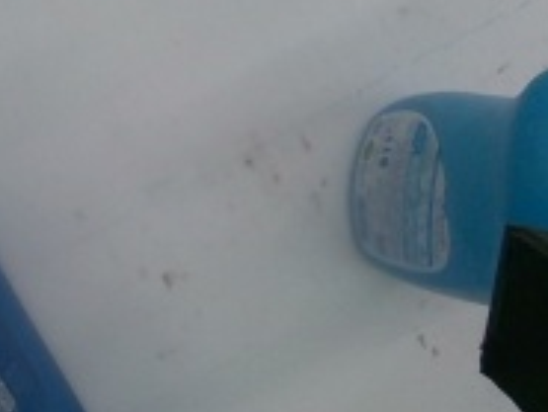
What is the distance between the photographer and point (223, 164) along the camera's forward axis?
346 millimetres

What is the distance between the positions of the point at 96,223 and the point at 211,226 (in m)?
0.062

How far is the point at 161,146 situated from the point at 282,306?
109mm

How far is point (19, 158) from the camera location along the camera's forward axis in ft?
1.065

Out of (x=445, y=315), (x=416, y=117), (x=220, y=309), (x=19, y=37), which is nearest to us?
(x=416, y=117)

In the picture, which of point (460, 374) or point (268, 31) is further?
point (460, 374)

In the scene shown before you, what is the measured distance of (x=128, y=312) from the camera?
0.343m

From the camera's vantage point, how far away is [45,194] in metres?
0.329

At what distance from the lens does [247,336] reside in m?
0.357

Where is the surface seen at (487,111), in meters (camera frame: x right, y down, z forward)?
(0.072, -0.033, 0.241)

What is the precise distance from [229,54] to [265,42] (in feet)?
0.065

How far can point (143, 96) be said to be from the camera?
335mm

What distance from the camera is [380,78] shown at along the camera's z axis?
359mm

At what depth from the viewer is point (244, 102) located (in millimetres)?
346

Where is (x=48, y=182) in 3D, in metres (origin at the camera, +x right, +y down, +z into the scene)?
(-0.120, -0.013, 0.329)

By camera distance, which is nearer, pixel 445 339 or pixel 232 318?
pixel 232 318

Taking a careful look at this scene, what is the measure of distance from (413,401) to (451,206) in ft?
0.565

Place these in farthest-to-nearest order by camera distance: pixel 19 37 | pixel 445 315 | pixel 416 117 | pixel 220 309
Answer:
pixel 445 315, pixel 220 309, pixel 19 37, pixel 416 117

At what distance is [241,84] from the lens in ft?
1.131

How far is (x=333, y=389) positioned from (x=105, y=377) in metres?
0.127

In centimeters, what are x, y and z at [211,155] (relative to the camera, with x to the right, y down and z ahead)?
(-3.4, -2.7, 34.5)

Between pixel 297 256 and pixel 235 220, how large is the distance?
0.039 m

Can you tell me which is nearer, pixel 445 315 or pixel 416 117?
pixel 416 117
